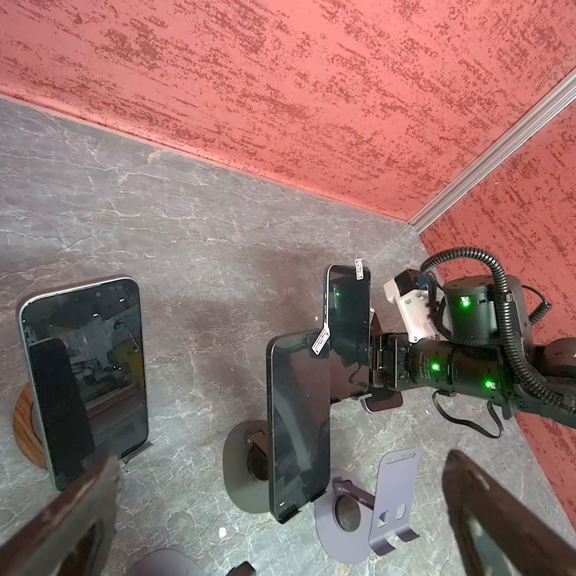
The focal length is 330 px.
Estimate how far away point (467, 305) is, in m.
0.33
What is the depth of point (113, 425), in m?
0.25
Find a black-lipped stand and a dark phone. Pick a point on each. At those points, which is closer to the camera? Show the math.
Black-lipped stand: at (358, 517), depth ≈ 37.0 cm
Dark phone: at (297, 368), depth ≈ 28.2 cm
Depths: 28.2 < 37.0
Answer: dark phone
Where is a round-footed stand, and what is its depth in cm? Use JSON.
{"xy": [246, 469], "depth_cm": 33.5}
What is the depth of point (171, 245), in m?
0.43
